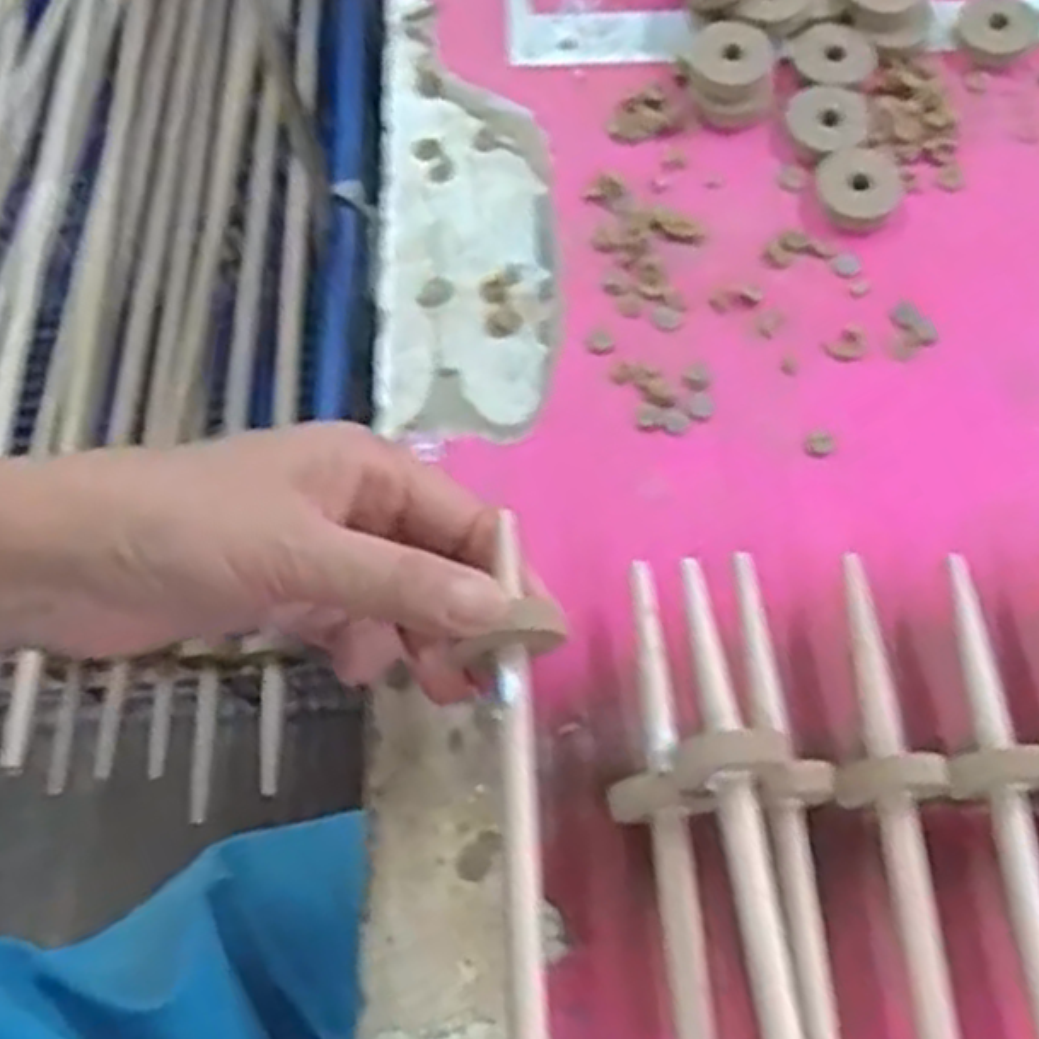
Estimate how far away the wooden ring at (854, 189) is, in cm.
49.2
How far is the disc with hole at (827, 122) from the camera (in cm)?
50.5
